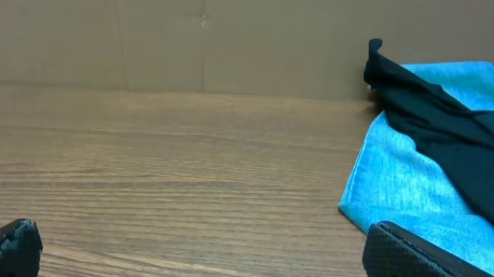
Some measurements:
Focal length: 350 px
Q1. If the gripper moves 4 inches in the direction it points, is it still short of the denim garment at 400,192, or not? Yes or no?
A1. yes

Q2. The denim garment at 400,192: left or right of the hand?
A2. Right, no doubt.

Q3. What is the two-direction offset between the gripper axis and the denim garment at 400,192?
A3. Shift 8.3 inches to the right and 6.4 inches down.

